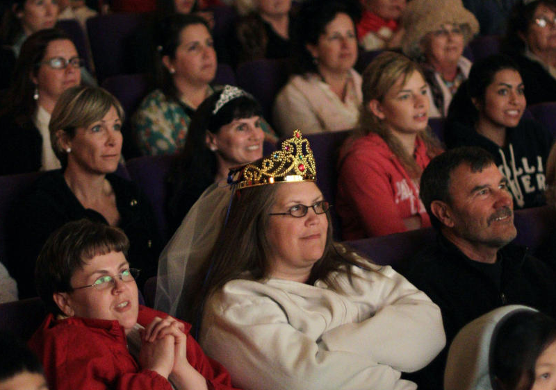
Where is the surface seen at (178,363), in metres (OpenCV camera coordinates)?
(-0.22, 0.38, 4.01)

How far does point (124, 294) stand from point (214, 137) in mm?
2577

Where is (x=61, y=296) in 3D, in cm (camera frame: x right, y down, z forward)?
(-50, 24, 412)

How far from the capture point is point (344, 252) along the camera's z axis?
497 centimetres

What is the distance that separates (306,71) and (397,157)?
181 centimetres

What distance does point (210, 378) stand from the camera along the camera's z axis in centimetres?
421

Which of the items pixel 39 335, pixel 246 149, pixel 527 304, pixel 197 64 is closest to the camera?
pixel 39 335

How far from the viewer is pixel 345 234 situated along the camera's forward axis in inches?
260

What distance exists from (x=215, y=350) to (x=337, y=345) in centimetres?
32

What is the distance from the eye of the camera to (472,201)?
17.0 feet

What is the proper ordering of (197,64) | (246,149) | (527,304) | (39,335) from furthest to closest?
(197,64), (246,149), (527,304), (39,335)

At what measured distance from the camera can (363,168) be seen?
249 inches

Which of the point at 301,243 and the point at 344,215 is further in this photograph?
the point at 344,215

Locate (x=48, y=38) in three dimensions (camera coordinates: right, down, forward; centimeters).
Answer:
(-93, -63, 719)

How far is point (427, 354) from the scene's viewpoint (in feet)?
14.8

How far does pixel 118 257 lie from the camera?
4.17m

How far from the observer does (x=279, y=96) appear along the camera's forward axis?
8.09m

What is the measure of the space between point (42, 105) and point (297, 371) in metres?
3.20

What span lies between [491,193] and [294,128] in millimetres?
2906

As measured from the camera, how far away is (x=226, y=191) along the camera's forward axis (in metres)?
5.04

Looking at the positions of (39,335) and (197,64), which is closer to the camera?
(39,335)

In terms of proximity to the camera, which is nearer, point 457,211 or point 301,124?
point 457,211

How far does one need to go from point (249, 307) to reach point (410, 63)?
8.51 feet
